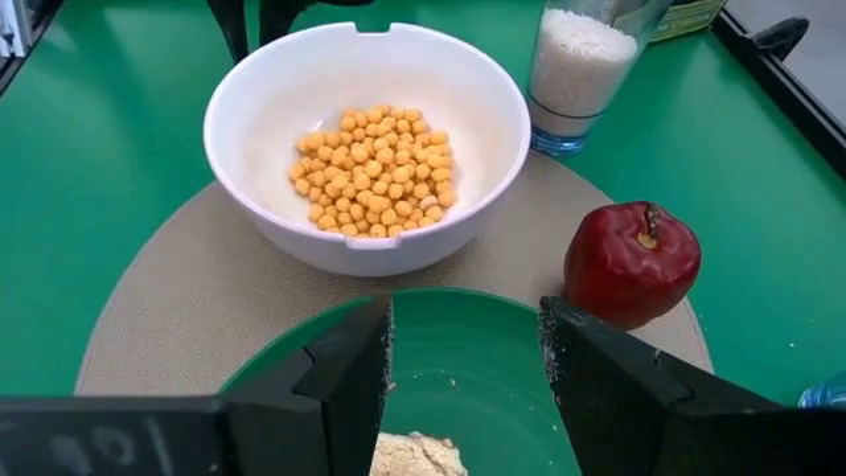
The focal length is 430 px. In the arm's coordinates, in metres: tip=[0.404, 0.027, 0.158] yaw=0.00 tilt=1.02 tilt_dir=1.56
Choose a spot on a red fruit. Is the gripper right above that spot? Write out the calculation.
Red fruit: at (632, 259)
Where the gripper would land: (442, 437)
Error right in the image ≈ 0.096 m
Error up in the image ≈ 0.075 m
Image right, in the arm's axes = (cos(yaw), sin(yaw)) = (cos(0.00), sin(0.00)) = (1.000, 0.000)
Image up, in the arm's axes = (-sin(yaw), cos(yaw)) = (0.000, 1.000)
Move = error right × image right + error up × image up = 0.096 × (1.000, 0.000) + 0.075 × (0.000, 1.000) = (0.096, 0.075) m
New position = tip + move = (0.404, 0.027) + (0.096, 0.075) = (0.500, 0.102) m
Length of the move = √(0.096² + 0.075²) = 0.122 m
Lined up (within 0.02 m)? 0.122 ≥ 0.02, so no
